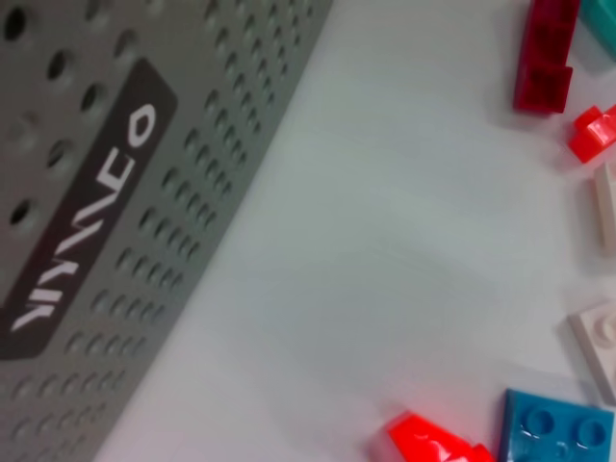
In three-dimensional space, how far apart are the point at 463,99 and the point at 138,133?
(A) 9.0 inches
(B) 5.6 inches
B
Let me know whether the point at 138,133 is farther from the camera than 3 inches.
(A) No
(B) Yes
B
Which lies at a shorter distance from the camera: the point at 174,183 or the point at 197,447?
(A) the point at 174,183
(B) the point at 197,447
A
